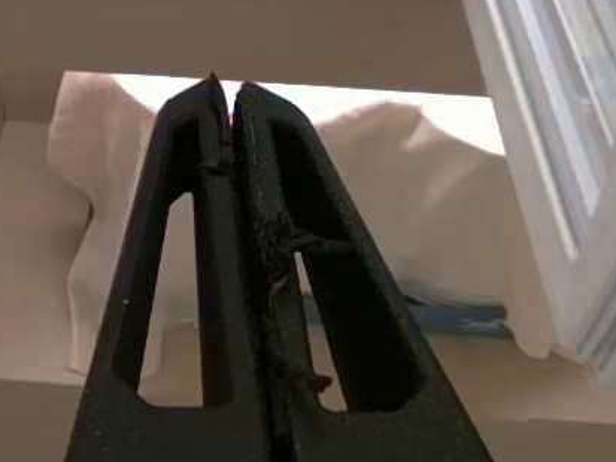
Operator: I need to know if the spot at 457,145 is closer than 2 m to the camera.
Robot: yes
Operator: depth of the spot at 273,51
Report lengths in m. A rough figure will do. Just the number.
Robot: 0.58
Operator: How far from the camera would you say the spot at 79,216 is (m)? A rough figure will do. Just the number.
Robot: 0.99
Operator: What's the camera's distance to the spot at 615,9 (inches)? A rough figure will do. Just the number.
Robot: 16
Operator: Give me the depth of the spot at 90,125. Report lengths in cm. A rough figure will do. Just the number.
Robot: 86
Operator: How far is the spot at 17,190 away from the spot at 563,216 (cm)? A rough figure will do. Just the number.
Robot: 76
